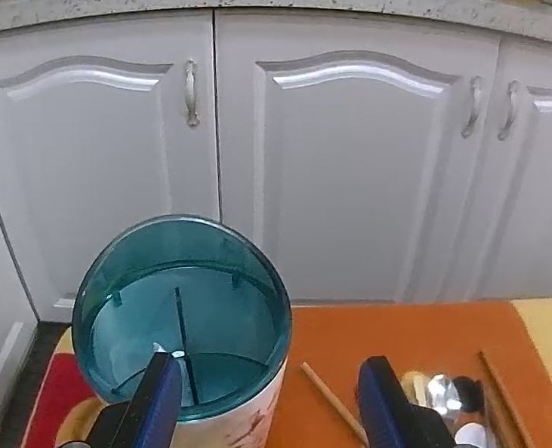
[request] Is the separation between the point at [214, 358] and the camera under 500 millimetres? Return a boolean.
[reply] true
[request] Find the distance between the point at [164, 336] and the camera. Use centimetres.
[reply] 28.1 centimetres
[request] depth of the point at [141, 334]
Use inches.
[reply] 10.8 inches
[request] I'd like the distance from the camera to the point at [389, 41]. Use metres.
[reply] 0.651 metres
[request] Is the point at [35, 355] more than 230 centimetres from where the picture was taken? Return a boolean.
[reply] false
